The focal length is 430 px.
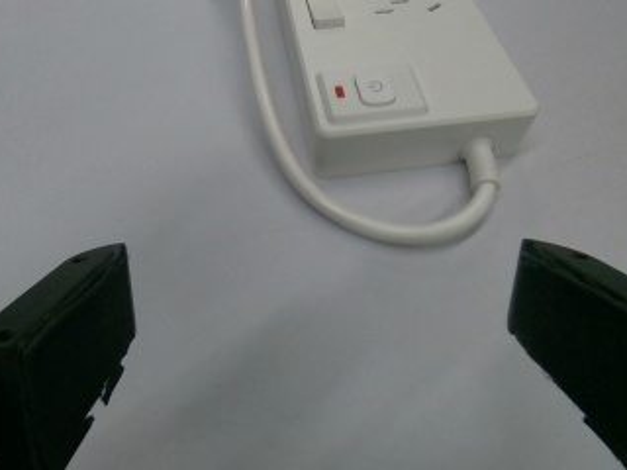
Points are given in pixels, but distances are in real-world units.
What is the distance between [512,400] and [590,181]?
100 millimetres

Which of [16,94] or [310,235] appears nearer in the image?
[310,235]

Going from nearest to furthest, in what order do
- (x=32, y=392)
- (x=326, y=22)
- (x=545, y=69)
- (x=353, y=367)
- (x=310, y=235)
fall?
(x=32, y=392), (x=353, y=367), (x=310, y=235), (x=326, y=22), (x=545, y=69)

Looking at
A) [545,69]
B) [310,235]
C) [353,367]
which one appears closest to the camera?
[353,367]

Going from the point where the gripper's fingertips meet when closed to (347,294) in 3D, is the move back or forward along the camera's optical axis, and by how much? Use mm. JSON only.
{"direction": "forward", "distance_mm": 37}

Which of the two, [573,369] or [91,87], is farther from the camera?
[91,87]

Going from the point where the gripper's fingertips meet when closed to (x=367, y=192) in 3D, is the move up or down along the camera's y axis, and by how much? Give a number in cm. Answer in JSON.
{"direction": "up", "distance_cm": 2.4}

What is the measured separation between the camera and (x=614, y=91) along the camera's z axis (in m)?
0.210

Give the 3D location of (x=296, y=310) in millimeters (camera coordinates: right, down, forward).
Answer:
(-6, 26, 147)

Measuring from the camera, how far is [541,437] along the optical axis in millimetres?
131

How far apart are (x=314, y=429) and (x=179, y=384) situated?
0.146 feet

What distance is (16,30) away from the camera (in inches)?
8.67

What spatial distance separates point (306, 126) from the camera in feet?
0.573

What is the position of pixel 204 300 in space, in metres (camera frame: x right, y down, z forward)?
(-0.038, 0.023, 0.147)

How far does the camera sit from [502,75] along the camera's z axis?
6.94 inches

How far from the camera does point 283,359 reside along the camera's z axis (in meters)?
0.138

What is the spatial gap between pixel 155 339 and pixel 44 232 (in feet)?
0.218

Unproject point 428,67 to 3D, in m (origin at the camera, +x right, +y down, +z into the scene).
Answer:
(0.046, -0.068, 0.176)

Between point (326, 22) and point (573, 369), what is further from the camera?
point (326, 22)

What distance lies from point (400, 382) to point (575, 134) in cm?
13.8

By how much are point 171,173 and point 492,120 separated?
12.8 cm

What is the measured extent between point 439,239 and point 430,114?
0.047 m

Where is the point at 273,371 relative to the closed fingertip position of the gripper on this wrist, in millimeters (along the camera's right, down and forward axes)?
(-13, 36, 22)

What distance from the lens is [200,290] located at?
14.9 centimetres

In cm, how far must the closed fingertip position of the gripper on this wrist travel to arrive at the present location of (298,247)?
4.6

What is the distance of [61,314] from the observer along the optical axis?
0.210 feet

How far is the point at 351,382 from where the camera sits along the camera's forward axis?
0.136 metres
